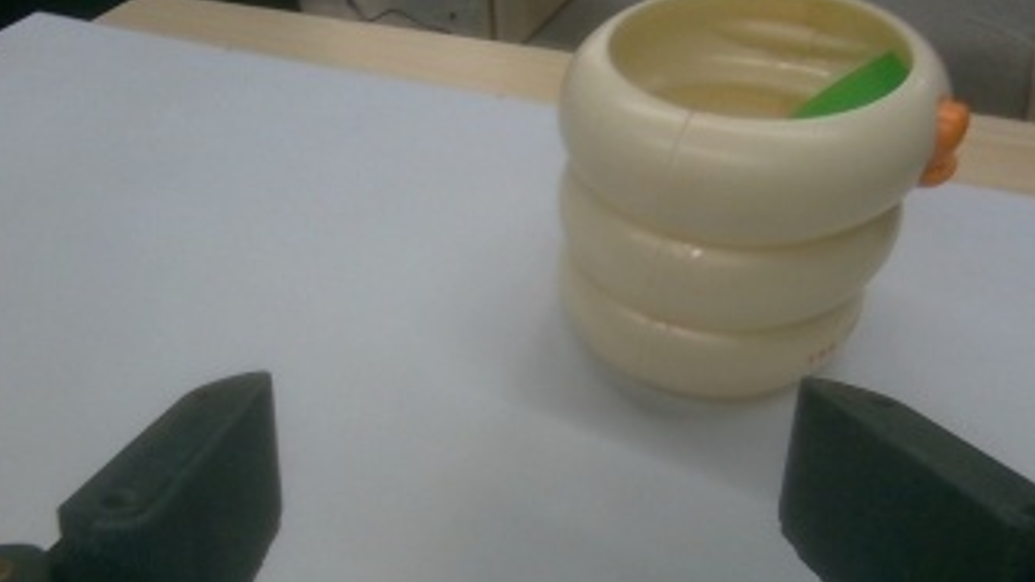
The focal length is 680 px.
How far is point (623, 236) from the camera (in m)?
0.193
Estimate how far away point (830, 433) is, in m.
0.085
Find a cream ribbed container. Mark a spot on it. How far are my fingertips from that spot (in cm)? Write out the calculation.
Where the fingertips would meet: at (521, 402), depth ≈ 11.2 cm
Cream ribbed container: at (745, 189), depth ≈ 16.1 cm
Ahead = object depth - fingertip depth = 16.1 - 11.2 = 4.9 cm
Right of the fingertips ≈ 5.7 cm
Down from the fingertips ≈ -4.8 cm
Straight-line distance = √(ahead² + right² + down²) = √(4.9² + 5.7² + (-4.8)²) = 8.9 cm
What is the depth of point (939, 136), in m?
0.164
